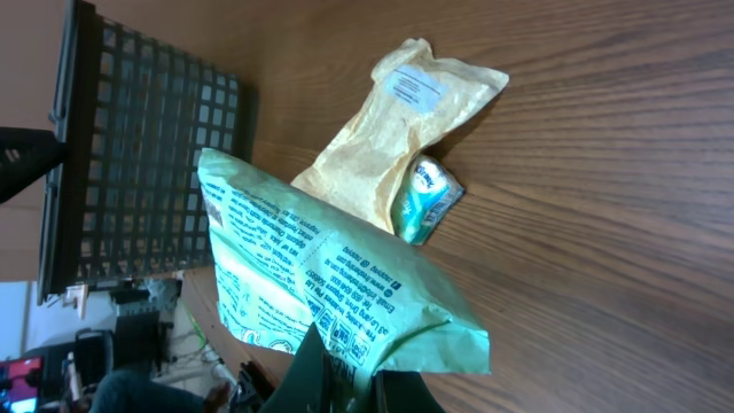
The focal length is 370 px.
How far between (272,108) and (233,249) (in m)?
0.565

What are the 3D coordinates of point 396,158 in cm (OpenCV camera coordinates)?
(3.0, -4.3, 34.9)

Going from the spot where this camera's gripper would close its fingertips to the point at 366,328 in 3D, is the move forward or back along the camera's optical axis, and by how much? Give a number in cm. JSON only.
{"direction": "back", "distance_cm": 1.8}

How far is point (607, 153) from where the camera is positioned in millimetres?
258

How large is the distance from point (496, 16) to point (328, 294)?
334 mm

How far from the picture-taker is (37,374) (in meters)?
2.241

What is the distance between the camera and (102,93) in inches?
19.27

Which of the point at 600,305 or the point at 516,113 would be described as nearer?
the point at 600,305

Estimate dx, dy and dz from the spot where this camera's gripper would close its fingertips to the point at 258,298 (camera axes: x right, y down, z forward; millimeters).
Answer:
(-30, -8, 12)

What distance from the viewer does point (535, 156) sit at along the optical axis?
295 mm

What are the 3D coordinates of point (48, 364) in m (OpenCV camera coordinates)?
(-1.967, 0.994, 2.301)

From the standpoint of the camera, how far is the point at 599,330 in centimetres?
25.3

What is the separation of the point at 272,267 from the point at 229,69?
797 millimetres

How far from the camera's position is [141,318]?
100.01 inches

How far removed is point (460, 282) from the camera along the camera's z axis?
1.104 ft

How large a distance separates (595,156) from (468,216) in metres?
0.111

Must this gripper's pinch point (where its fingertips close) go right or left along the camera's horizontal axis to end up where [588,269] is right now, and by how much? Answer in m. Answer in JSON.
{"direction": "right", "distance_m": 0.159}

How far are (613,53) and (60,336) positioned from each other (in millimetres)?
3555

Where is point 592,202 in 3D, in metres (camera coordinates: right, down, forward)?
(0.163, -0.002, 0.263)

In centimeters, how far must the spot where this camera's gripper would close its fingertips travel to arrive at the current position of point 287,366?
49.6

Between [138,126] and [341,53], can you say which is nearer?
[341,53]

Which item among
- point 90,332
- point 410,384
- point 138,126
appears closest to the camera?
point 410,384

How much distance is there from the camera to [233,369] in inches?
26.30

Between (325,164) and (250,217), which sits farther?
(325,164)

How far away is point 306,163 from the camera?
0.538m

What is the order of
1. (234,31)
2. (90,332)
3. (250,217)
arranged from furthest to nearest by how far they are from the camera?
(90,332) > (234,31) > (250,217)

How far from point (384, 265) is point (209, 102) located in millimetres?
607
